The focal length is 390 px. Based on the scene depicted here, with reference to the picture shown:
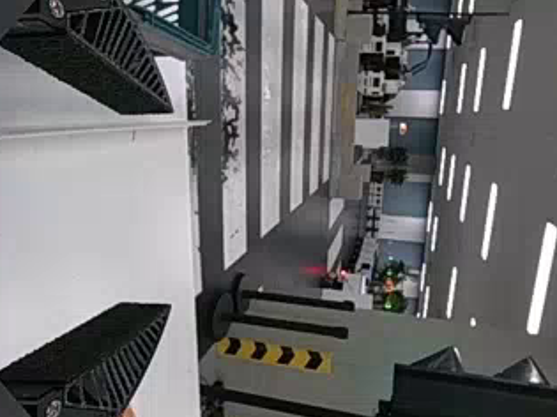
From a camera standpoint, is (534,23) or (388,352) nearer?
(388,352)

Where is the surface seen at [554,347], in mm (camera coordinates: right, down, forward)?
(1953, 987, 2558)

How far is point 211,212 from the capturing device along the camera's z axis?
2438mm

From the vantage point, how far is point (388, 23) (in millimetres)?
8391

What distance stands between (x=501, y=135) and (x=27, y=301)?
660.7 cm

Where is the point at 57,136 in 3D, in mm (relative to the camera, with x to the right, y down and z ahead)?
(-233, -76, 421)

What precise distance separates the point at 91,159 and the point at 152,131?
0.404ft

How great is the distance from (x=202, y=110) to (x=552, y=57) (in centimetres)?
402.0

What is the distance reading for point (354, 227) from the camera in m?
11.736

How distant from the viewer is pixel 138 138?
1.789ft

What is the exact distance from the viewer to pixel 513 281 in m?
4.599

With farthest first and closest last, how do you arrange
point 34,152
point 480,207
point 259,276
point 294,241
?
point 480,207, point 294,241, point 259,276, point 34,152

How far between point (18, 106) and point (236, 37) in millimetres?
2395

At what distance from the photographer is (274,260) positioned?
3848 mm

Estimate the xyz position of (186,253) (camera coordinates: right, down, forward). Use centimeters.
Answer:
(-16.2, 8.0, 69.4)

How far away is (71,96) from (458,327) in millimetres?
3072

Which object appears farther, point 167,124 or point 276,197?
point 276,197

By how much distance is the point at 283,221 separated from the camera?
405.2cm

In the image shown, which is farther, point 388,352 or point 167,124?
point 388,352

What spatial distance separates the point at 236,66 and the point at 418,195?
1275.1 centimetres

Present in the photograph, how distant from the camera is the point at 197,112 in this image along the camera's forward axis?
2.175 meters

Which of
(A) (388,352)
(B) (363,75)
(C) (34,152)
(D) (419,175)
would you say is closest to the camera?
(C) (34,152)

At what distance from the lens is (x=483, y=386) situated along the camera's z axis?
1550mm
